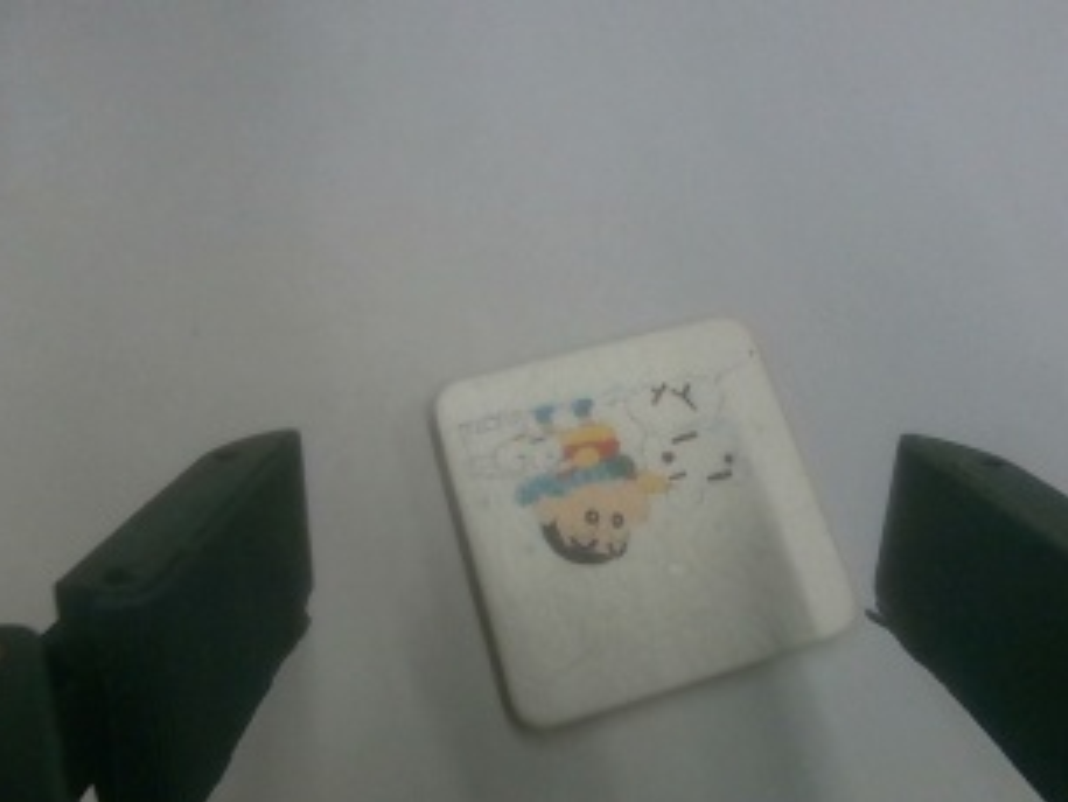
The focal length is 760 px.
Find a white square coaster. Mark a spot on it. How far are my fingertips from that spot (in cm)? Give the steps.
Where the fingertips would meet: at (587, 464), depth ≈ 11.2 cm
White square coaster: at (649, 544), depth ≈ 12.7 cm
Forward = object depth − fingertip depth = 12.7 − 11.2 = 1.5 cm
Right of the fingertips ≈ 1.2 cm
Down from the fingertips ≈ 1.4 cm
Distance = √(forward² + right² + down²) = √(1.5² + 1.2² + 1.4²) = 2.4 cm
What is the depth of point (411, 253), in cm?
14.3
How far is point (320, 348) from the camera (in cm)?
13.7
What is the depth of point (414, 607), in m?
0.12
